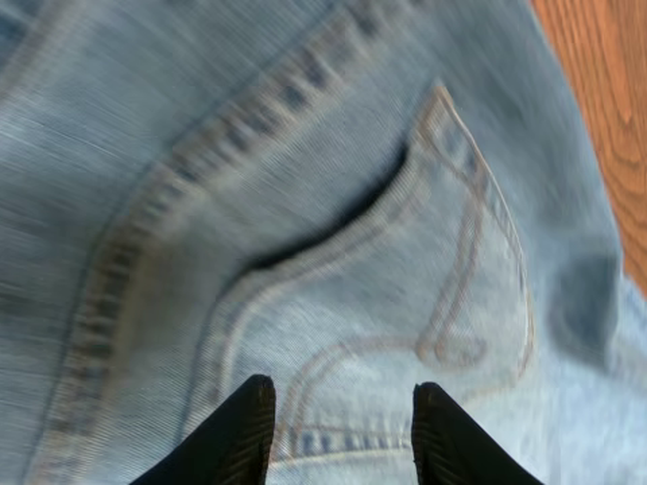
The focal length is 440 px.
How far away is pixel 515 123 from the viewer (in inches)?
8.46

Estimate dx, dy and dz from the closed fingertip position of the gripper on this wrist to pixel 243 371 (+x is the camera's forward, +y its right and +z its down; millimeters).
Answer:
(84, -36, 18)

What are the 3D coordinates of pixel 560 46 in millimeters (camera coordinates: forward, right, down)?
(222, 125, -103)

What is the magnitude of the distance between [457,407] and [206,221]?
0.111 m

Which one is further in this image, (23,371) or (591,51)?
(591,51)

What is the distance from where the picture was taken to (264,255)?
172 millimetres

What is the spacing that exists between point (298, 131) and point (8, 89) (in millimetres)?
87

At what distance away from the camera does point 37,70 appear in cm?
12.3

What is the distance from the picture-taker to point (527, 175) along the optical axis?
23.1cm

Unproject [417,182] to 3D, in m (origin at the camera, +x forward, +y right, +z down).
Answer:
(0.197, 0.043, -0.027)

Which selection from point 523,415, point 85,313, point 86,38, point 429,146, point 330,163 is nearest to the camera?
point 86,38

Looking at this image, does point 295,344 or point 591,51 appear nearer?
point 295,344

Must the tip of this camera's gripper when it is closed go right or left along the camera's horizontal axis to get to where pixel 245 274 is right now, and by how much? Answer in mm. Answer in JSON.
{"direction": "left", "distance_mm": 34}

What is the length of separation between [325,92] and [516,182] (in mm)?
124

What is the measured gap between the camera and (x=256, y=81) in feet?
0.500

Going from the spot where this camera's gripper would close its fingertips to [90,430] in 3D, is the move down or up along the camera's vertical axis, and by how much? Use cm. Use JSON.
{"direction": "down", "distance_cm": 3.1}

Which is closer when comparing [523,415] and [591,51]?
[591,51]

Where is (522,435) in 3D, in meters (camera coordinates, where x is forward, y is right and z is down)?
(0.301, 0.141, 0.137)

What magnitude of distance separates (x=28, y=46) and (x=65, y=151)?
2.8 cm

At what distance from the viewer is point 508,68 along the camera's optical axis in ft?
0.665

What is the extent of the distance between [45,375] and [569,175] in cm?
26.2

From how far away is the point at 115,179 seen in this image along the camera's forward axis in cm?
13.9

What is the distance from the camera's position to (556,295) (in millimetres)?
277

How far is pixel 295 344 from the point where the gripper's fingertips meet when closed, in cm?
9.5

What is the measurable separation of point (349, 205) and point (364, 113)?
3.8 cm

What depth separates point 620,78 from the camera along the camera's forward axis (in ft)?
0.845

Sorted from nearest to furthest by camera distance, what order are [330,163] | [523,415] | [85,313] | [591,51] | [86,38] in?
[86,38] → [85,313] → [330,163] → [591,51] → [523,415]
